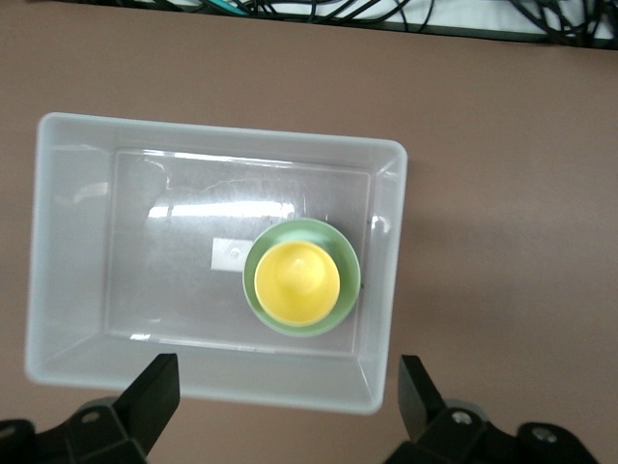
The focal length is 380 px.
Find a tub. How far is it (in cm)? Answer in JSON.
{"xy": [77, 241], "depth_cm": 38.0}
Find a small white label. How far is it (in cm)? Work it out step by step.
Position in the image: (232, 253)
Edge pixels: (230, 270), (232, 238)
Apparent size = √((232 - 230)² + (270 - 238)²) = 32 px
Real size ≈ 3.6 cm
Distance = focal length · real size / apparent size = 380 · 3.6 / 32 = 42.8 cm
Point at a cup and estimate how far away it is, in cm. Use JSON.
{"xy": [296, 282], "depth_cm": 34.2}
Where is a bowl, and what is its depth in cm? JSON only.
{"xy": [351, 291], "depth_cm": 37.2}
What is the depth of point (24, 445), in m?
0.10
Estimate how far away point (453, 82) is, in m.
0.42
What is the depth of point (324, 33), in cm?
41.6
